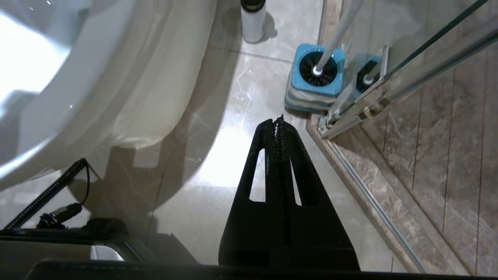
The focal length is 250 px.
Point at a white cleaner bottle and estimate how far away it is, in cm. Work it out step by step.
Pixel: (248, 16)
Endpoints: (241, 21), (265, 21)
Size in pixels = 265 - 241 = 24 px
Actual size ≈ 5.5 cm
Distance from the camera = focal length × actual size / size in pixels = 250 × 5.5 / 24 = 57.3 cm
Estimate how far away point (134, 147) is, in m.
0.614
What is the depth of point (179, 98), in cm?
59.3
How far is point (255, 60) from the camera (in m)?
0.655
